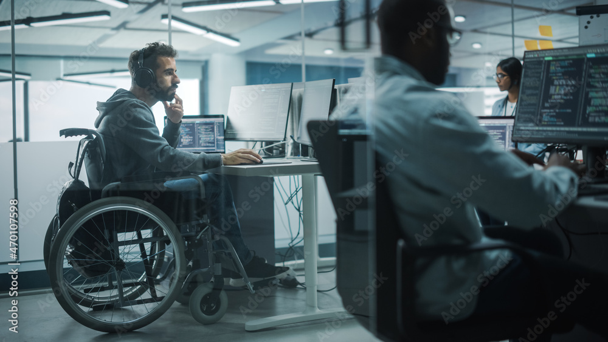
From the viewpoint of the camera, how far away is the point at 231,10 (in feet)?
12.0

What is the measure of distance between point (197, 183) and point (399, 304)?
1.50 metres

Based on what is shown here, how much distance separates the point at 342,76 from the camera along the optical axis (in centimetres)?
426

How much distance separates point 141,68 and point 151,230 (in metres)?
0.79

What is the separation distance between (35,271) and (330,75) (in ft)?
8.12

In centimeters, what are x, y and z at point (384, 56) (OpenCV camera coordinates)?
(16, -22, 98)

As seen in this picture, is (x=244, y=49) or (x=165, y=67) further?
(x=244, y=49)

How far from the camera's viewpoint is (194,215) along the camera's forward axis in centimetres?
218

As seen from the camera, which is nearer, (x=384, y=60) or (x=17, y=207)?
(x=384, y=60)

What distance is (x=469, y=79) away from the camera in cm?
539

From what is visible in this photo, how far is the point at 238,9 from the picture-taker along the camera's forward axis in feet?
12.1

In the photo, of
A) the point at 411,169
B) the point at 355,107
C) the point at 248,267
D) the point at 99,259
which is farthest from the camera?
the point at 248,267

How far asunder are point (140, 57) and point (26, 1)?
97 cm

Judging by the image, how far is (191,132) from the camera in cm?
288

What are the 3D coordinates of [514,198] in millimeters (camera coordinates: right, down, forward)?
(376, 50, 886)

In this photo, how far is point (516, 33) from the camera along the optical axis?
181 inches

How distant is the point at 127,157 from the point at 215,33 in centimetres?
163

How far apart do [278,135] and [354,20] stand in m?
2.10

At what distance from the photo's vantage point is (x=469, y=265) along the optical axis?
3.18 ft

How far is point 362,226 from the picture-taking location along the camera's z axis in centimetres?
113

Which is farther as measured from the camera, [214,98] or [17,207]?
[214,98]

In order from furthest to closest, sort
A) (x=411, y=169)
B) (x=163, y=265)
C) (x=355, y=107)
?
(x=163, y=265)
(x=355, y=107)
(x=411, y=169)

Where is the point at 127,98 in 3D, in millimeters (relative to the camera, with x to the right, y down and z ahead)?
(-786, -323, 2219)
